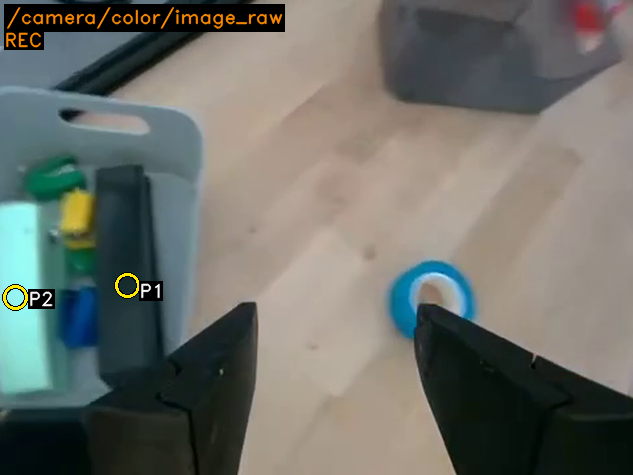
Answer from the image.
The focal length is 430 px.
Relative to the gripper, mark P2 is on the left.
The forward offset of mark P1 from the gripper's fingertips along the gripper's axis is 0.130m.
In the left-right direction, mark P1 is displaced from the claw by 0.109m left.
